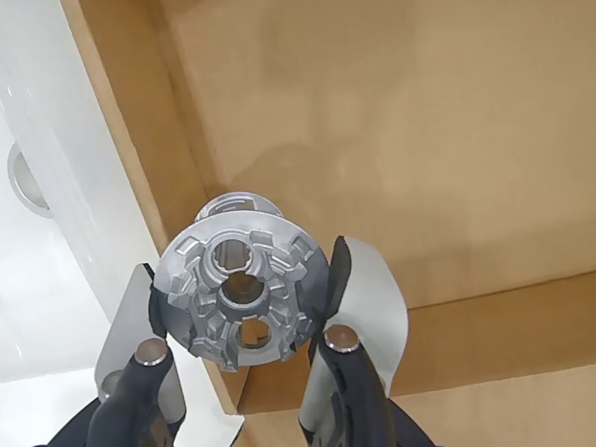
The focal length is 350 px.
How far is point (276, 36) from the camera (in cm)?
16.3
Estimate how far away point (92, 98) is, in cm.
19.8
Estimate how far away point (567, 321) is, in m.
0.147
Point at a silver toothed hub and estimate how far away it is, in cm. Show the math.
Position in the image: (240, 281)
Edges: (188, 349), (296, 225)
Size in pixels = √((296 - 188)² + (349 - 225)²) = 164 px
Actual size ≈ 5.1 cm
Distance = focal length × actual size / size in pixels = 350 × 5.1 / 164 = 10.9 cm
